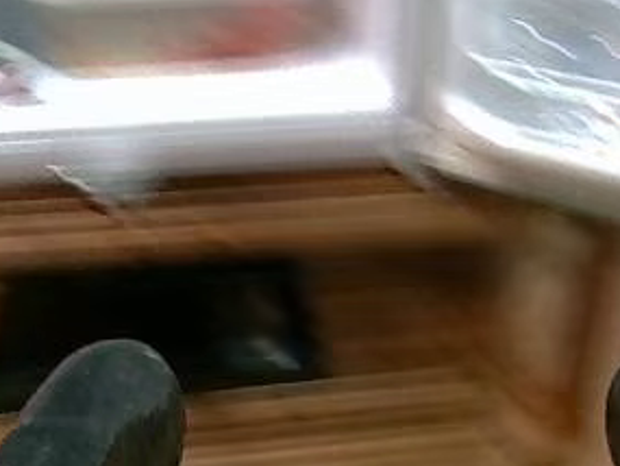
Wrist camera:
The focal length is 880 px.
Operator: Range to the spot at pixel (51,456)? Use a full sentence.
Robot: The range from the camera to the spot at pixel (51,456) is 70 millimetres.
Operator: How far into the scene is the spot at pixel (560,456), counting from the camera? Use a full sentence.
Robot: The spot at pixel (560,456) has a depth from the camera of 701 millimetres.
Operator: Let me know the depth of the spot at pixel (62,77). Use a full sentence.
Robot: The spot at pixel (62,77) has a depth from the camera of 606 millimetres.
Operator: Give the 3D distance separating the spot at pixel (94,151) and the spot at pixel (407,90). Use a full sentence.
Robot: A string stretched from the spot at pixel (94,151) to the spot at pixel (407,90) would measure 192 millimetres.
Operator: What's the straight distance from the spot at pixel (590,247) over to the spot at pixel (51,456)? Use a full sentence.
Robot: Taking depth into account, the spot at pixel (590,247) and the spot at pixel (51,456) are 493 millimetres apart.
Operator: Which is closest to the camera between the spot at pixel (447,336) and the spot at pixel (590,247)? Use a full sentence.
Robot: Between the spot at pixel (590,247) and the spot at pixel (447,336), the nearer to the camera turns out to be the spot at pixel (590,247).
